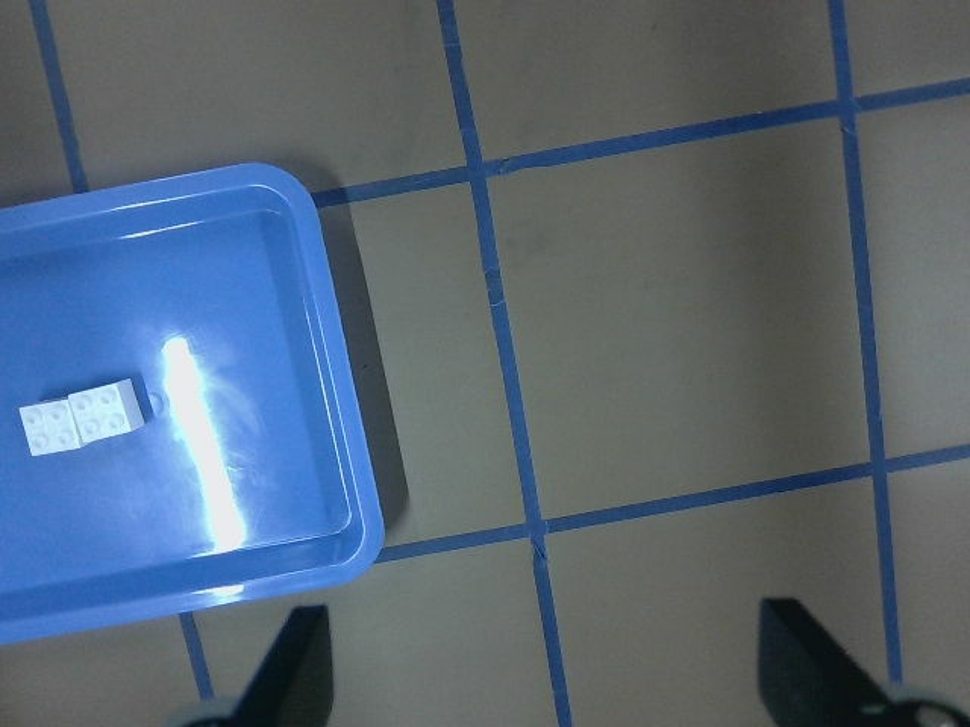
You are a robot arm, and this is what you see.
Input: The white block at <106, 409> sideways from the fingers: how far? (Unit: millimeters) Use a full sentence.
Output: Taken left-right from the claw, the white block at <106, 409> is located 251 millimeters to the left.
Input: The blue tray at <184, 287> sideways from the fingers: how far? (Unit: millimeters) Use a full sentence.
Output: Taken left-right from the claw, the blue tray at <184, 287> is located 206 millimeters to the left.
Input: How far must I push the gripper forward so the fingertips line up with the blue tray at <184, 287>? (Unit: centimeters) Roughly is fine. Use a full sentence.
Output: The along-axis distance from the fingertips to the blue tray at <184, 287> works out to 30 centimeters.
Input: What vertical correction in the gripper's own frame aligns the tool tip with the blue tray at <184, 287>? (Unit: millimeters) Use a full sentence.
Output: In gripper coordinates, the vertical correction needed to align with the blue tray at <184, 287> is 74 millimeters up.
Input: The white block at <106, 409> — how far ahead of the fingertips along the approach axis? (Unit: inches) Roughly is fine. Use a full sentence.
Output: Measured along the approach axis, the fingertips are short of the white block at <106, 409> by 11 inches.
